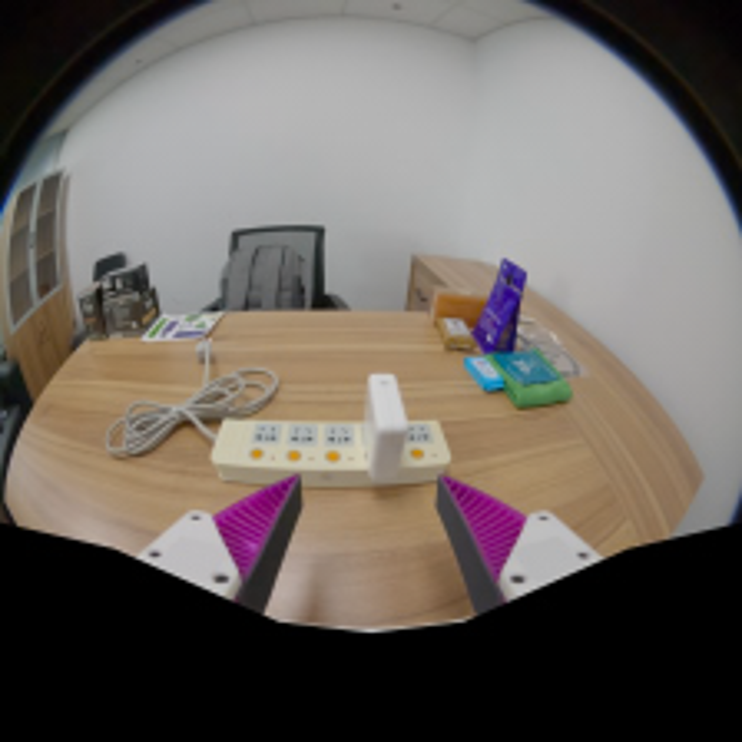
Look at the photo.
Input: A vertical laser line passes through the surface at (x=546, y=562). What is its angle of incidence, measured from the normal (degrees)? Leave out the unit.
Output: 35
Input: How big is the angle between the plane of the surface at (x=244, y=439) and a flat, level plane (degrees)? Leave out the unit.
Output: 1
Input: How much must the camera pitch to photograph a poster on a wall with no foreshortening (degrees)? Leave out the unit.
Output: 34
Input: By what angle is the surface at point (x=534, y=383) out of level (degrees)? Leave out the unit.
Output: 9
